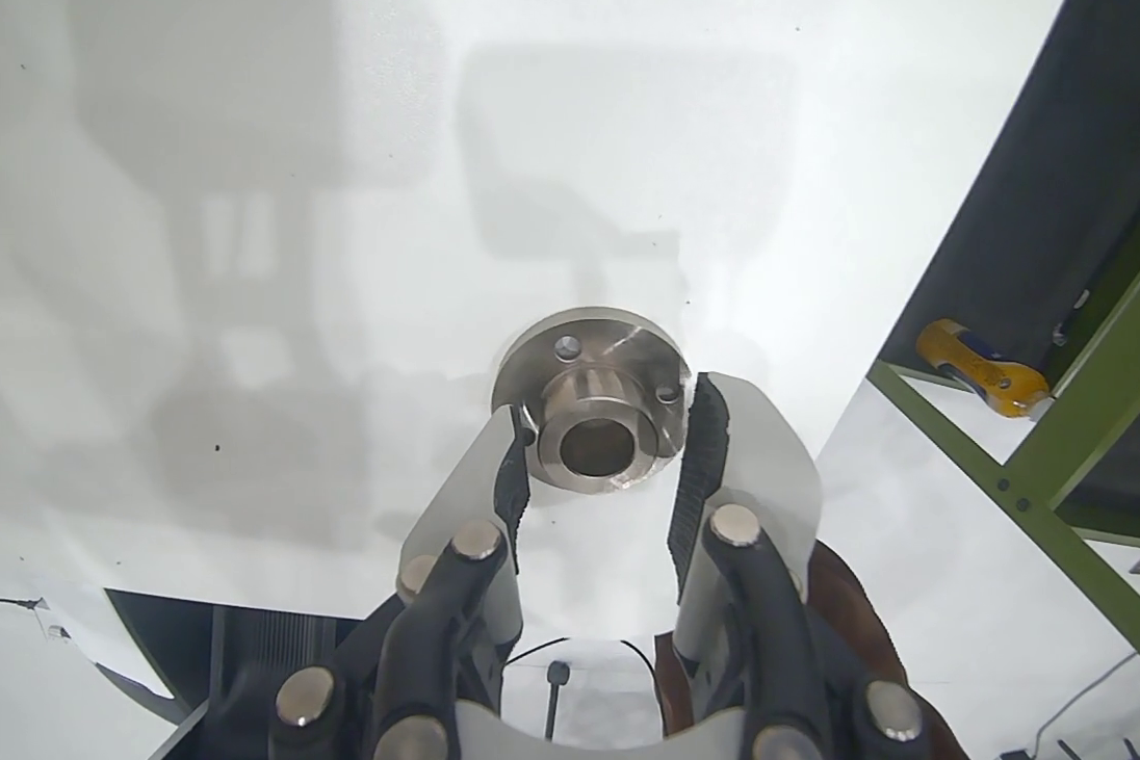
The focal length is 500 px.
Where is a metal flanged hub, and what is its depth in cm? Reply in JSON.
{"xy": [600, 442], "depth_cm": 11.5}
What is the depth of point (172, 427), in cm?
14.1
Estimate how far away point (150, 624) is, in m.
0.60
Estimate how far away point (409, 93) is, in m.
0.10
